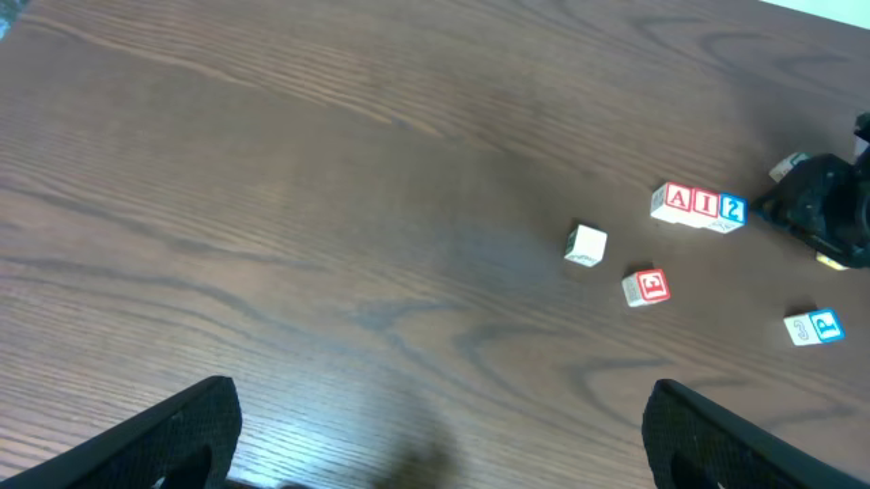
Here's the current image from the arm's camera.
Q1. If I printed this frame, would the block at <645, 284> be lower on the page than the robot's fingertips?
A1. No

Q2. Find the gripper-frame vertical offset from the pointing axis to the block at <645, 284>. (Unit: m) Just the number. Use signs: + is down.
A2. +0.154

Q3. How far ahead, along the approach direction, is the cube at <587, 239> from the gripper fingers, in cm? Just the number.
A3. 33.1

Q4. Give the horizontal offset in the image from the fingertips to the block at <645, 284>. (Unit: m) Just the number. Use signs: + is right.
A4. +0.204

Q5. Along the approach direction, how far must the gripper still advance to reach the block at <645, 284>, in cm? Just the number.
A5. 30.3

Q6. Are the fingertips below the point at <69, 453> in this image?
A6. No

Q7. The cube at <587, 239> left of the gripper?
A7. No

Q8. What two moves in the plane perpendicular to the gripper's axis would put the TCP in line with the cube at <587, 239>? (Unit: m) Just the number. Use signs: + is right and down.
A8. +0.150, +0.118

